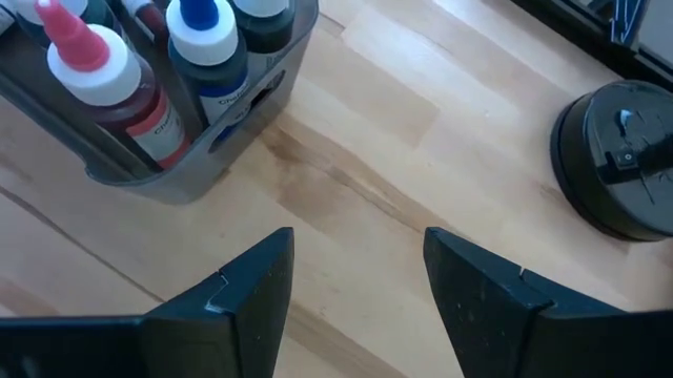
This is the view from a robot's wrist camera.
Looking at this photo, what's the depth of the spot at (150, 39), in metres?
0.234 m
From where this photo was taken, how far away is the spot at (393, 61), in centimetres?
27.0 cm
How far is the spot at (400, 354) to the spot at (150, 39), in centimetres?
26.8 cm
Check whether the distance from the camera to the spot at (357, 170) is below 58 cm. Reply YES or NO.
YES
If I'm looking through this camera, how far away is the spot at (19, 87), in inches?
8.5 in
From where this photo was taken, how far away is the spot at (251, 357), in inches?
2.7 in
